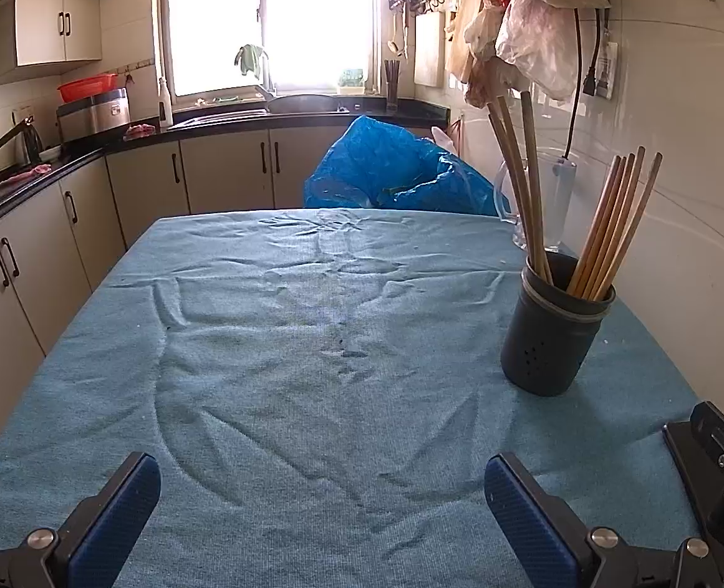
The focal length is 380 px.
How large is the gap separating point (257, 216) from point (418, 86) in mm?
1554

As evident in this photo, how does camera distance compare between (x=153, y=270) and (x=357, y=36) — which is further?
(x=357, y=36)

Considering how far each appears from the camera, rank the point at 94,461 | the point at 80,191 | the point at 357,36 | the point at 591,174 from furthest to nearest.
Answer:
the point at 357,36, the point at 80,191, the point at 591,174, the point at 94,461

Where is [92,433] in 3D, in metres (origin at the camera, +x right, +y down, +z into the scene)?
(-0.207, 0.103, 0.227)

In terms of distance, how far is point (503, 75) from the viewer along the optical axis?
2.954 feet

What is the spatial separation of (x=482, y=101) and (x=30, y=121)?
1932 millimetres

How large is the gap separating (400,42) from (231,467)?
1.958 metres

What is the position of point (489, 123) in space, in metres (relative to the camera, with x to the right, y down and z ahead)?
(0.409, -0.546, 1.080)

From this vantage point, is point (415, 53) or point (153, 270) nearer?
point (153, 270)

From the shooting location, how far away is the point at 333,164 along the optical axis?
32.01 inches

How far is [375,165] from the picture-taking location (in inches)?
34.16

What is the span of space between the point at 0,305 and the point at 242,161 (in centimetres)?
104.5

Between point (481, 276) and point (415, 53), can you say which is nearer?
point (481, 276)

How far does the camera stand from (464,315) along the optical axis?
0.395 m

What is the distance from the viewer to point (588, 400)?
0.296 metres

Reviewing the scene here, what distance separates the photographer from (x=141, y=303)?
14.95 inches

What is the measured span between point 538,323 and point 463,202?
0.505 metres

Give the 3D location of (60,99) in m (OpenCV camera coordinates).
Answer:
(-1.559, -1.140, 1.389)

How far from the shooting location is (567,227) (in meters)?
0.751

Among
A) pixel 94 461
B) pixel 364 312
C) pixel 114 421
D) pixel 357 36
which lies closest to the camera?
pixel 94 461

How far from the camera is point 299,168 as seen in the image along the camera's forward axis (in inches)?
58.54

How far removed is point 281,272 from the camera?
0.447 m

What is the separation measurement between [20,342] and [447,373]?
117.5cm
